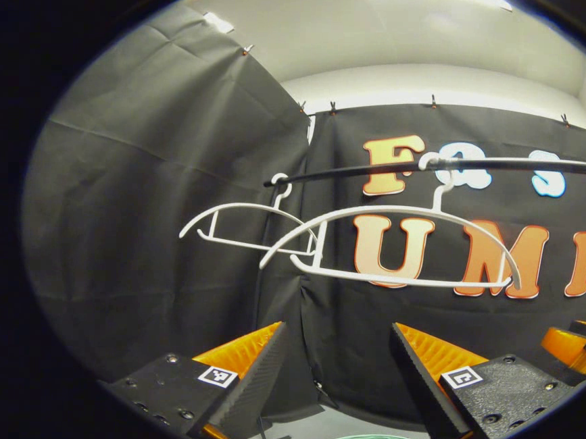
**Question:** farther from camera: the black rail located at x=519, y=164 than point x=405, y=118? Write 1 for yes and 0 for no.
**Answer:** 0

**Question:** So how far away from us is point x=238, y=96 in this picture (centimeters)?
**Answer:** Estimated at 67.8 cm.

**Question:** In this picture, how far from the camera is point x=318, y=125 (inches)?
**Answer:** Looks like 45.1 in.

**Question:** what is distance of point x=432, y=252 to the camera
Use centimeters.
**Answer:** About 60.7 cm.

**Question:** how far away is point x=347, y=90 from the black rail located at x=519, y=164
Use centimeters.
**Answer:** Just about 216.8 cm.

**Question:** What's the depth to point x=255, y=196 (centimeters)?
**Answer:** Roughly 82.1 cm.

